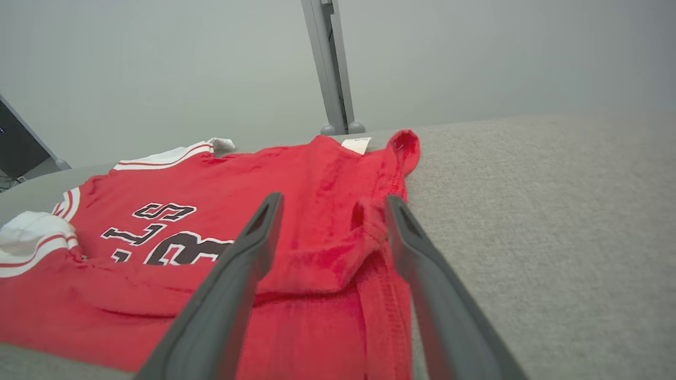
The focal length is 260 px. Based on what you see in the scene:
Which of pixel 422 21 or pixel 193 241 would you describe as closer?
pixel 193 241

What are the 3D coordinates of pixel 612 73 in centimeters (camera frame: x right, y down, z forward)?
(51.1, -21.1, 45.1)

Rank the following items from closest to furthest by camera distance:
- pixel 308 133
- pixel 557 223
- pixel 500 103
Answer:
pixel 557 223, pixel 500 103, pixel 308 133

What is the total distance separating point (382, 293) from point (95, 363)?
16.7 cm

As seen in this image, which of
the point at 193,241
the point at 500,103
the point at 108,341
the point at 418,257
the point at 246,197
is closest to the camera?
the point at 418,257

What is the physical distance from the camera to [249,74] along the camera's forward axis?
0.57 meters

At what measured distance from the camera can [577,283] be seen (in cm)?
13.2

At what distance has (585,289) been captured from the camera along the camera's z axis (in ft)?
0.42

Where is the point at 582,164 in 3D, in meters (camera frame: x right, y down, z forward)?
(0.200, -0.018, 0.203)

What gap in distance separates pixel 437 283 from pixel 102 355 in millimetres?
184

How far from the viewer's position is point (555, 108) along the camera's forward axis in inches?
20.17

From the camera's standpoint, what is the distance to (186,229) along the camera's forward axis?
215mm

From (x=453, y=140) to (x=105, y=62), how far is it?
80.1 centimetres

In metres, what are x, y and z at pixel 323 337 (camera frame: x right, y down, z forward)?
(-0.006, 0.069, 0.118)

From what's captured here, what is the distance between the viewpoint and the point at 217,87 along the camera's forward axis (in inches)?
23.73

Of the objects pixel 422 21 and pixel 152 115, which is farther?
pixel 152 115

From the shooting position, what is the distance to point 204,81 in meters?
0.60

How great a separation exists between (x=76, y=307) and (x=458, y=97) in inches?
24.68

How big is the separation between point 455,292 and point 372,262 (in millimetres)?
70

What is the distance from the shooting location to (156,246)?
0.671ft

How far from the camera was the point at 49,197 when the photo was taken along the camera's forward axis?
0.35 meters

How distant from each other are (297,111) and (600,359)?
0.61m

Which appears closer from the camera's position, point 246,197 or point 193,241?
point 193,241
